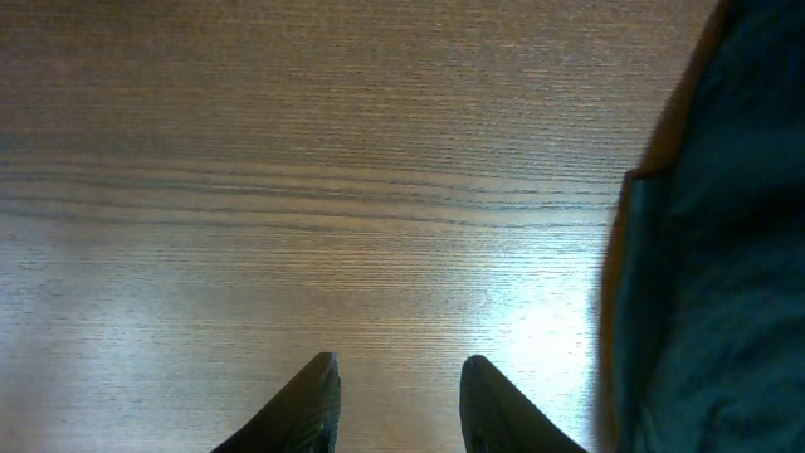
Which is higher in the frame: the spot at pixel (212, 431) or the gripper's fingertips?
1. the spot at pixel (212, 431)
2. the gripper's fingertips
2.

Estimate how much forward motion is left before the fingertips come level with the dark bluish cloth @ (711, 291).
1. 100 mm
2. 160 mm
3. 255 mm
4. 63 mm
1.

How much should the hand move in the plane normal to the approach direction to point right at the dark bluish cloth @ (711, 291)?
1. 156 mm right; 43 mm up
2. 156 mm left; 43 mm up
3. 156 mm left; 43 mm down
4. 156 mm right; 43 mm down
4.

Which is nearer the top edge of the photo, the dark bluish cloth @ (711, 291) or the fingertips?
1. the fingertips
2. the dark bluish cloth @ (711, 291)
2.

